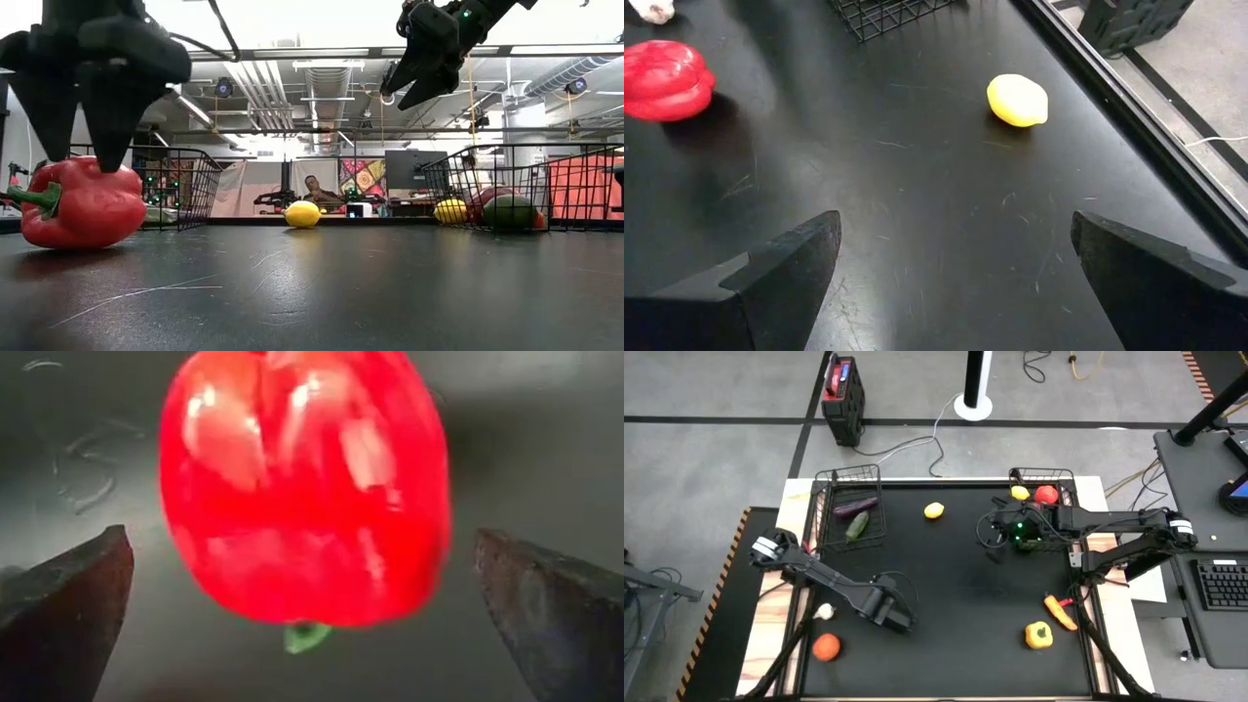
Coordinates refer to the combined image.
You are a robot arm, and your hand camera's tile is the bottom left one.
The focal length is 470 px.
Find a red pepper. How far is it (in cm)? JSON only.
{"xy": [302, 468], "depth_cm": 10.3}
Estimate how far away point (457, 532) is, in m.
0.17
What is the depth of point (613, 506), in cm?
15.4
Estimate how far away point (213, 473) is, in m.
0.11
